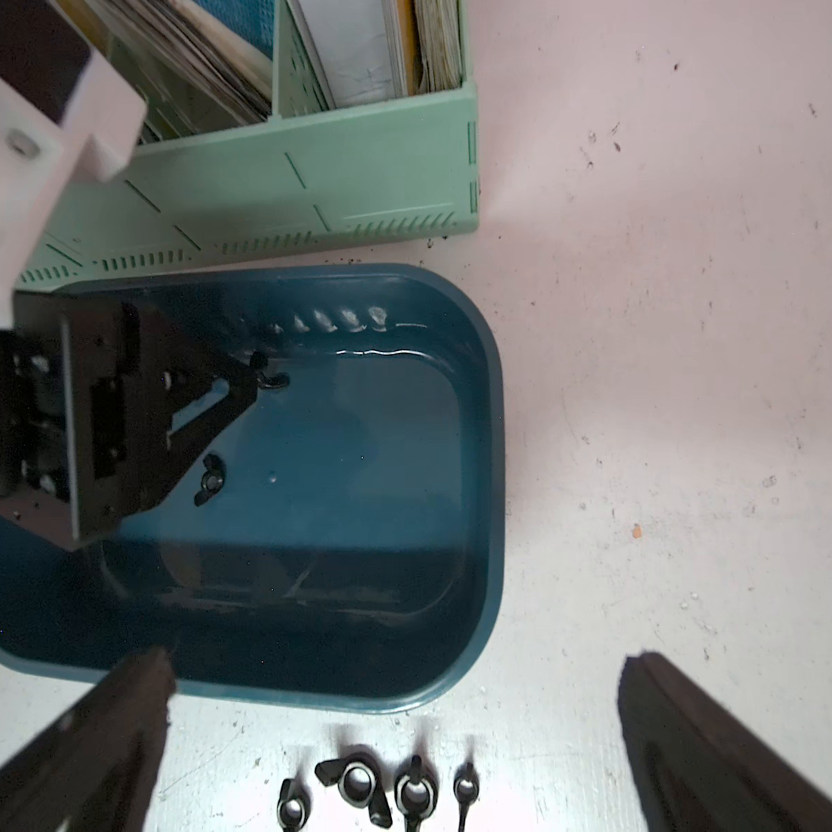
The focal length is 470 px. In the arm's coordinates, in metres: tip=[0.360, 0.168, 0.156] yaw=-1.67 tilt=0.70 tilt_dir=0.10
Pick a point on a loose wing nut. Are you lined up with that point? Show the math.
Loose wing nut: at (206, 478)
Going straight down, the gripper lands at: (453, 591)
Gap right in the picture ≈ -0.136 m
Gap up in the picture ≈ 0.052 m
Picture right, in the arm's axes = (cos(yaw), sin(yaw)) = (cos(-1.67), sin(-1.67)) = (-0.099, -0.995)
Picture up, in the arm's axes = (-sin(yaw), cos(yaw)) = (0.995, -0.099)
Move = gap right × picture right + gap up × picture up = -0.136 × (-0.099, -0.995) + 0.052 × (0.995, -0.099) = (0.065, 0.130) m
Goal = tip + move = (0.360, 0.168) + (0.065, 0.130) = (0.425, 0.298) m
Distance to move = √(0.065² + 0.130²) = 0.145 m
Lined up (within 0.02 m)? 0.145 ≥ 0.02, so no
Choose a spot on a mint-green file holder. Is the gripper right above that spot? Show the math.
Mint-green file holder: at (265, 188)
Going straight down, the gripper lands at: (453, 591)
Gap right in the picture ≈ -0.087 m
Gap up in the picture ≈ 0.181 m
Picture right, in the arm's axes = (cos(yaw), sin(yaw)) = (cos(-1.67), sin(-1.67)) = (-0.099, -0.995)
Picture up, in the arm's axes = (-sin(yaw), cos(yaw)) = (0.995, -0.099)
Move = gap right × picture right + gap up × picture up = -0.087 × (-0.099, -0.995) + 0.181 × (0.995, -0.099) = (0.189, 0.069) m
Goal = tip + move = (0.360, 0.168) + (0.189, 0.069) = (0.549, 0.237) m
Distance to move = √(0.189² + 0.069²) = 0.201 m
Lined up (within 0.02 m)? 0.201 ≥ 0.02, so no
